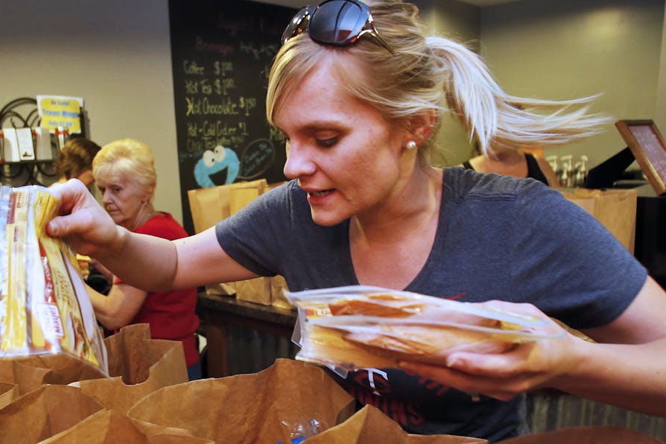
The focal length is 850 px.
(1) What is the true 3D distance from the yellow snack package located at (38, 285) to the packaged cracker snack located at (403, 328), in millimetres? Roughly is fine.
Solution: 334 millimetres
